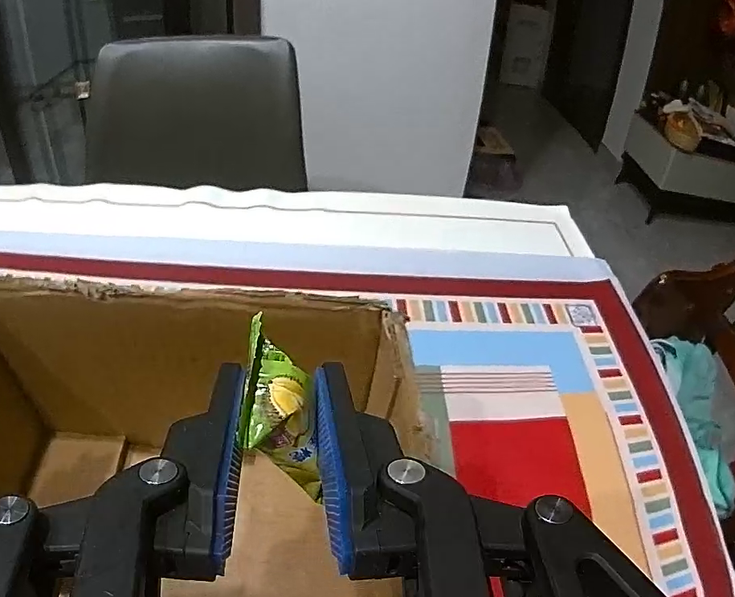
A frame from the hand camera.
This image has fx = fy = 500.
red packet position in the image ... No red packet in this image.
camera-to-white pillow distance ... No white pillow in view.
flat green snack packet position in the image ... (x=279, y=402)
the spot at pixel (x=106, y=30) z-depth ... 1125mm.
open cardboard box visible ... Yes.
